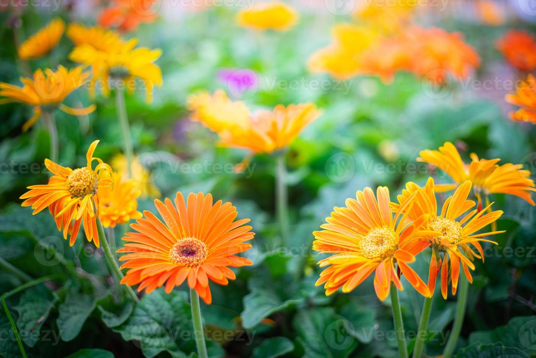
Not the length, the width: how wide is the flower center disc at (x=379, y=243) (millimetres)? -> That'd be about 26 mm.
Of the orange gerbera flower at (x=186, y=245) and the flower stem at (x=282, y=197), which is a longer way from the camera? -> I think the flower stem.
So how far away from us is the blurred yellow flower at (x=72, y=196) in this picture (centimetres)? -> Around 32.9 cm.
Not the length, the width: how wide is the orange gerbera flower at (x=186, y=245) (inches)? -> It's about 3.6 in across.
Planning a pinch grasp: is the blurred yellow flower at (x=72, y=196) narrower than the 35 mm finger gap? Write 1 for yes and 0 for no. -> 0
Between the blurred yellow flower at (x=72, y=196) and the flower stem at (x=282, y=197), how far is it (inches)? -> The distance is about 8.3 in.
